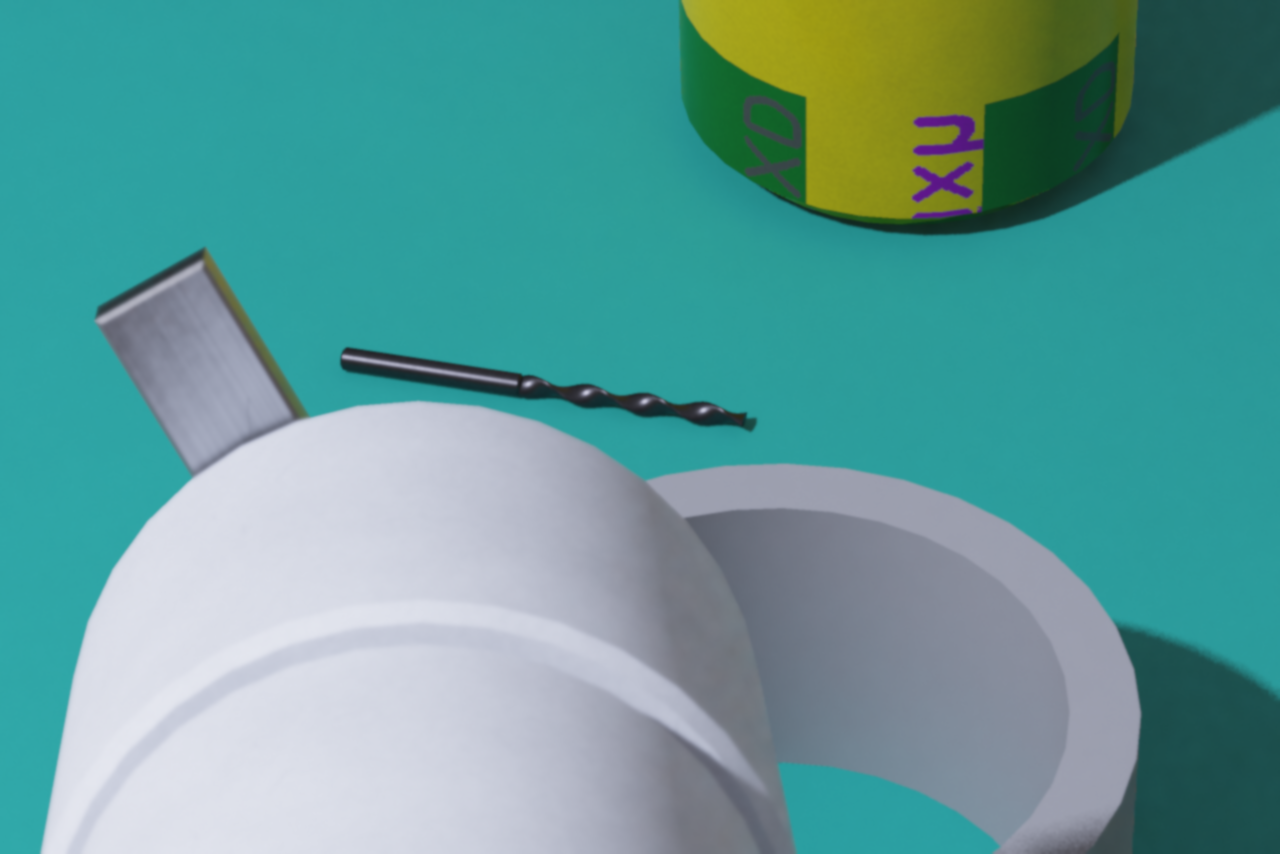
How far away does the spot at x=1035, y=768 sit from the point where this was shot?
About 62.4 cm.

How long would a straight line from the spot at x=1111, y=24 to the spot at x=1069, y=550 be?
About 9.5 cm.

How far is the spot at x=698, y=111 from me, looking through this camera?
About 75.6 cm.

